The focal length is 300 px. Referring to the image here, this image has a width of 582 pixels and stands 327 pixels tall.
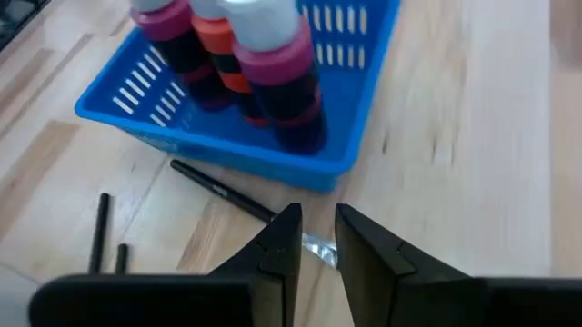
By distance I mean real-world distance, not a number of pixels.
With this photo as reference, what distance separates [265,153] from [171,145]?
0.253 ft

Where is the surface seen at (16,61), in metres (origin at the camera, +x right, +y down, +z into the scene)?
(-0.292, -0.111, 0.312)

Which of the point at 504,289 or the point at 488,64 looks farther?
the point at 488,64

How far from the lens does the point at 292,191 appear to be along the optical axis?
0.572 ft

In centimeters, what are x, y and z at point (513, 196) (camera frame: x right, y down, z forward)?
(11.2, 1.6, 14.7)

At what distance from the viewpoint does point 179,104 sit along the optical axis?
21.4cm

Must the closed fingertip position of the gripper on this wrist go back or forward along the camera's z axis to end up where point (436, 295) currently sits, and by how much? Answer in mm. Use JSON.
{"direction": "back", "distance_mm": 64}

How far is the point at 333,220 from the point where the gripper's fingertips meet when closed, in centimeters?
5.5

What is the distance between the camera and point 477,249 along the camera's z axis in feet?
0.459

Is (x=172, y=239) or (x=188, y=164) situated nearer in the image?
(x=172, y=239)

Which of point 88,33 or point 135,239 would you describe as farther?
point 88,33

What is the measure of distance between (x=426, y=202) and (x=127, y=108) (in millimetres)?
183

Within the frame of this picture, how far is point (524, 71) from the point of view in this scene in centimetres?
17.9

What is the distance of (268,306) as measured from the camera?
1.72 inches

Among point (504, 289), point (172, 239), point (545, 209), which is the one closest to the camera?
point (504, 289)

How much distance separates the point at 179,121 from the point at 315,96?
11.6 cm

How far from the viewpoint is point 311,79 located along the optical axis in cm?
13.4

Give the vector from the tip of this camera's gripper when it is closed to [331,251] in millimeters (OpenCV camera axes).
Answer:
(10, 25, 43)

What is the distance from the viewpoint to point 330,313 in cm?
14.0

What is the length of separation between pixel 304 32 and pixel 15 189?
25.0cm

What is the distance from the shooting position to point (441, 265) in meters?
0.063

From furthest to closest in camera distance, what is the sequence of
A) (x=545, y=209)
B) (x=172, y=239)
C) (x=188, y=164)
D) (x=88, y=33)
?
(x=88, y=33), (x=188, y=164), (x=172, y=239), (x=545, y=209)

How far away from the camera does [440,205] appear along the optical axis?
153 millimetres

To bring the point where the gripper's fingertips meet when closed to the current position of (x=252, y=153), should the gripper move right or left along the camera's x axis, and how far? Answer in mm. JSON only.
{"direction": "left", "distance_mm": 27}

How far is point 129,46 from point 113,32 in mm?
162

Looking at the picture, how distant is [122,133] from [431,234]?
0.225 meters

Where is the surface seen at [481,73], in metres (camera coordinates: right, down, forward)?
(0.120, -0.058, 0.185)
